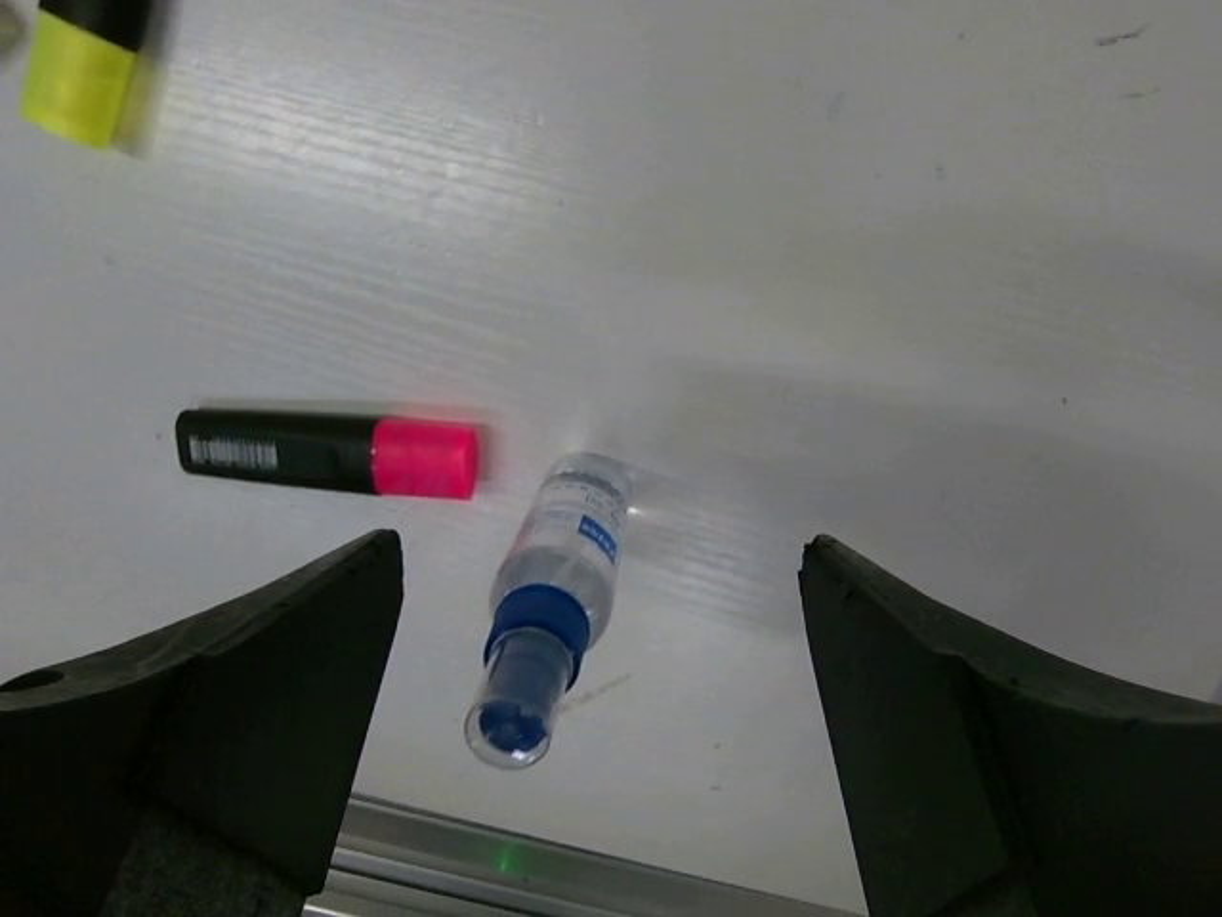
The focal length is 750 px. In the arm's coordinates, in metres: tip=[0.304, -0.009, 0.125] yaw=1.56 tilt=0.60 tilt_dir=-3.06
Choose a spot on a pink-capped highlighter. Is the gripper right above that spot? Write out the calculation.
Pink-capped highlighter: pixel (388, 457)
Going straight down, the gripper lands at: (633, 422)
Offset right in the picture ≈ -0.081 m
Offset up in the picture ≈ -0.010 m
Picture right, in the arm's axes = (cos(yaw), sin(yaw)) = (cos(1.56), sin(1.56)) = (0.011, 1.000)
Picture up, in the arm's axes = (-sin(yaw), cos(yaw)) = (-1.000, 0.011)
Move = offset right × picture right + offset up × picture up = -0.081 × (0.011, 1.000) + (-0.010) × (-1.000, 0.011) = (0.009, -0.081) m
Goal = tip + move = (0.304, -0.009) + (0.009, -0.081) = (0.313, -0.090) m
Distance to move = √(0.009² + (-0.081)²) = 0.081 m
Lined up (within 0.02 m)? 0.081 ≥ 0.02, so no
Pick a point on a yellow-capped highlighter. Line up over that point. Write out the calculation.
Yellow-capped highlighter: pixel (86, 39)
Going straight down, the gripper lands at: (633, 422)
Offset right in the picture ≈ -0.161 m
Offset up in the picture ≈ 0.116 m
Picture right, in the arm's axes = (cos(yaw), sin(yaw)) = (cos(1.56), sin(1.56)) = (0.011, 1.000)
Picture up, in the arm's axes = (-sin(yaw), cos(yaw)) = (-1.000, 0.011)
Move = offset right × picture right + offset up × picture up = -0.161 × (0.011, 1.000) + 0.116 × (-1.000, 0.011) = (-0.118, -0.160) m
Goal = tip + move = (0.304, -0.009) + (-0.118, -0.160) = (0.186, -0.169) m
Distance to move = √((-0.118)² + (-0.160)²) = 0.199 m
Lined up before moving (within 0.02 m)? 0.199 ≥ 0.02, so no
